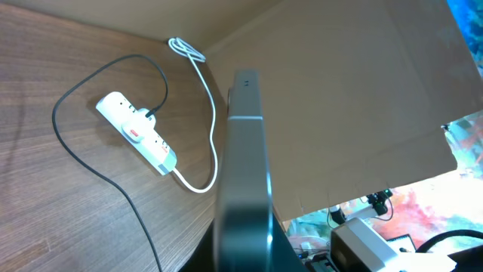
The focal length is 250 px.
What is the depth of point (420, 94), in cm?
79.7
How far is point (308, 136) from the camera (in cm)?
92.7
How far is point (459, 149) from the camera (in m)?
2.066
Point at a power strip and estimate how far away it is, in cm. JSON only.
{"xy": [134, 125], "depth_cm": 47.3}
